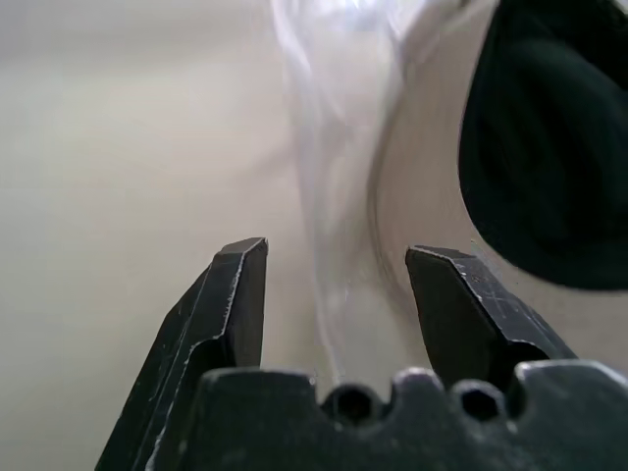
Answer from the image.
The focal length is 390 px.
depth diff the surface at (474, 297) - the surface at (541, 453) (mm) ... 22
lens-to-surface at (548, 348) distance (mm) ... 62
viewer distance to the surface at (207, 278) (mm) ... 75
